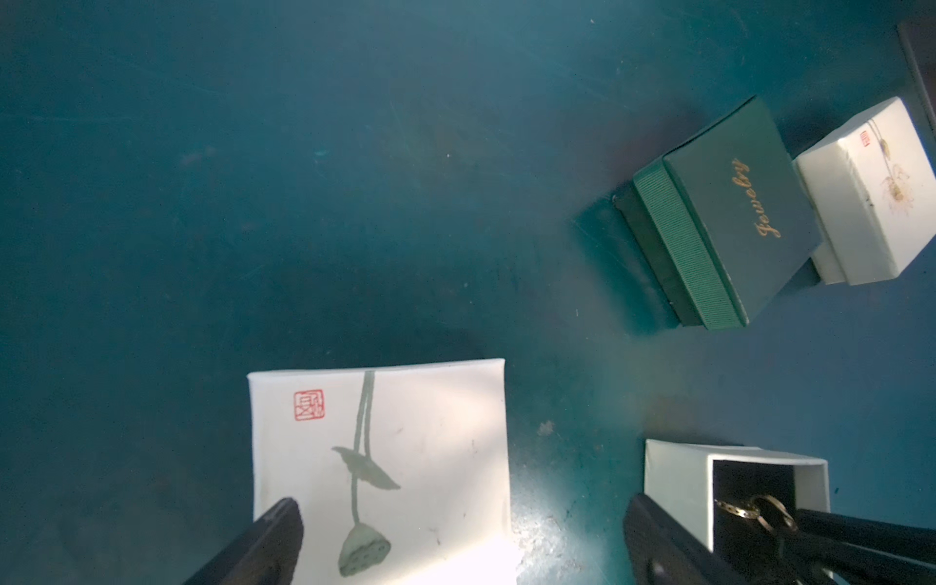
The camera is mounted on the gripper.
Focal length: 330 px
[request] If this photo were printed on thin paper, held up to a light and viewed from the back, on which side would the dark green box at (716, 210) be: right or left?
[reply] left
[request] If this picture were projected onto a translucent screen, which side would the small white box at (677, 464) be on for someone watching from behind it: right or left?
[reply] left
